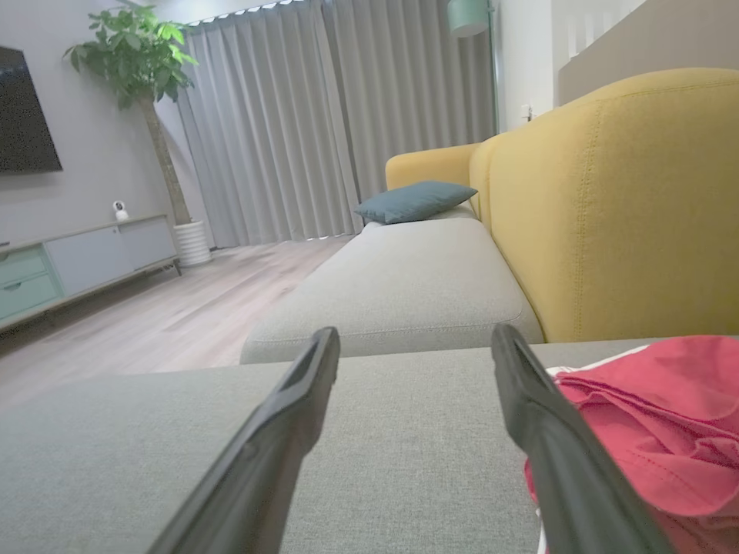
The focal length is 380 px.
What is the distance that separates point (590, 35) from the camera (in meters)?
1.479

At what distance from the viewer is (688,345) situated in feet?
0.737

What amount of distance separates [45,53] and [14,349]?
1.997 meters

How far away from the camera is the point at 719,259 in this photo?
0.450 meters

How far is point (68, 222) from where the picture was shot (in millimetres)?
2729

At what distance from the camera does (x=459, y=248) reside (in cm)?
102.3

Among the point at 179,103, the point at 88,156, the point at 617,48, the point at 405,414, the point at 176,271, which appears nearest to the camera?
the point at 405,414

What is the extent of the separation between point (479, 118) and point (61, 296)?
3383 millimetres

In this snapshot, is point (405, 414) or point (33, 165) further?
point (33, 165)

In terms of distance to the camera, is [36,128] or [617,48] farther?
[36,128]

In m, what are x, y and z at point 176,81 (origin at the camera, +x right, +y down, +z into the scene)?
(-1.491, -1.520, 3.204)

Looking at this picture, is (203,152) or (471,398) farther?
(203,152)

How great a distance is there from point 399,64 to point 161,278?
273.9 cm

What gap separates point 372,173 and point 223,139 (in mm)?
1519

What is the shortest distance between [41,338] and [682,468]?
2.800 meters

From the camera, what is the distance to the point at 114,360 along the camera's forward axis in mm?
1675

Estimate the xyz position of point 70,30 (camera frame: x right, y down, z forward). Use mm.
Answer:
(-2116, -1748, 2928)

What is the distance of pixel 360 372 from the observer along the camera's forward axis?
0.436 m

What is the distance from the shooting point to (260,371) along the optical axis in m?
0.501

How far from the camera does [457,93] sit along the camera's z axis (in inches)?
137.03

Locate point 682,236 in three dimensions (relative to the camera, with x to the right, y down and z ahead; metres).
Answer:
(0.407, -0.055, 0.453)

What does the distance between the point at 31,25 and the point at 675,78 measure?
11.947 feet

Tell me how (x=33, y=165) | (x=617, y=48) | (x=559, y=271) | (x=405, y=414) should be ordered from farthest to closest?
(x=33, y=165), (x=617, y=48), (x=559, y=271), (x=405, y=414)
